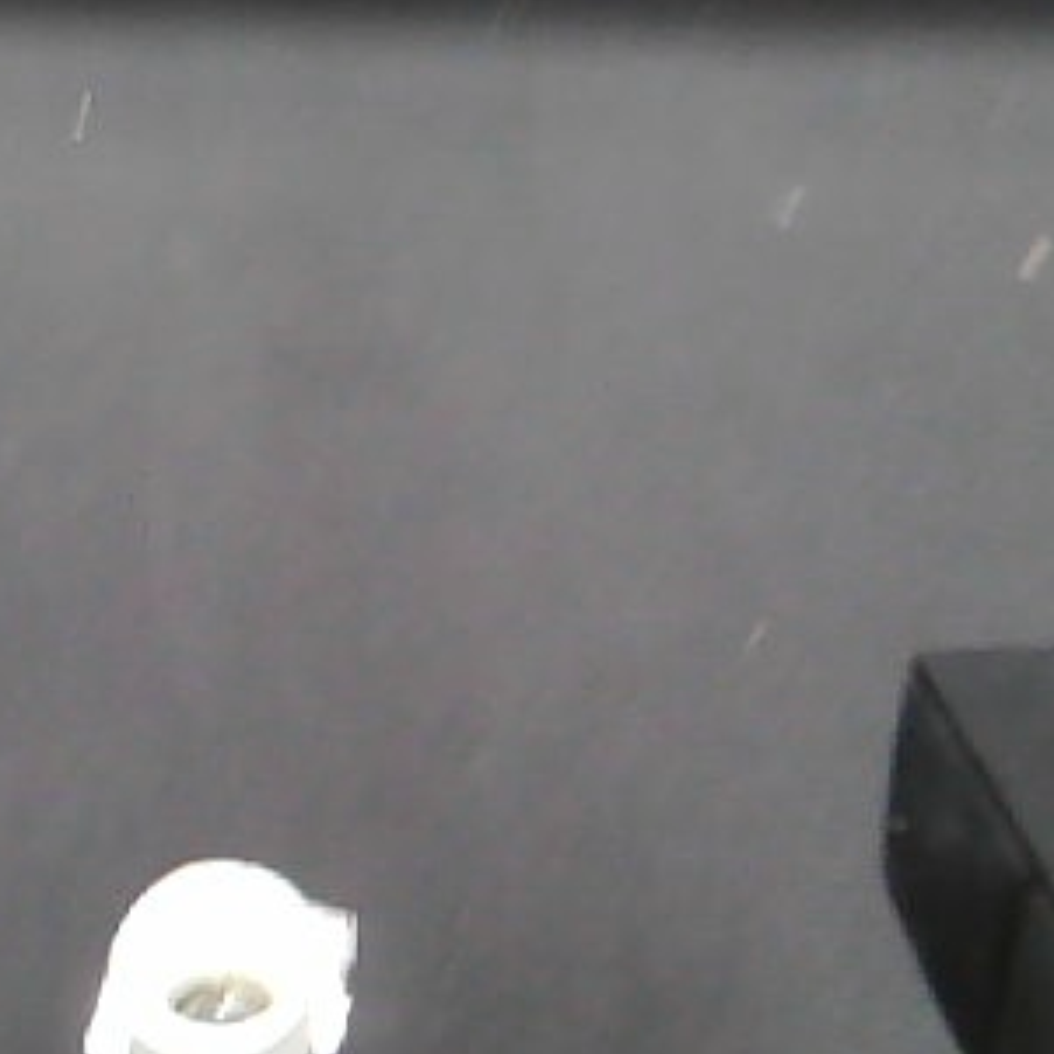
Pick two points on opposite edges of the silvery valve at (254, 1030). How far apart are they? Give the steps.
Physical size ≈ 5.2 cm
Edge pixels: (93, 1023), (345, 1034)
Apparent size = √((345 - 93)² + (1034 - 1023)²) = 252 px
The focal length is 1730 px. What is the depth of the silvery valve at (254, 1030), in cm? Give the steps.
Distance = focal length · physical size / apparent size = 1730 · 5.2 / 252 = 35.7 cm
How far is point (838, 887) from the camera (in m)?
0.459
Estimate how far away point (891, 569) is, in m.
0.556
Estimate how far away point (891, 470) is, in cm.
59.4
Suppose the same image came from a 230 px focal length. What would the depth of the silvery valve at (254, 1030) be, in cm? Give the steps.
Distance = focal length · physical size / apparent size = 230 · 5.2 / 252 = 4.7 cm
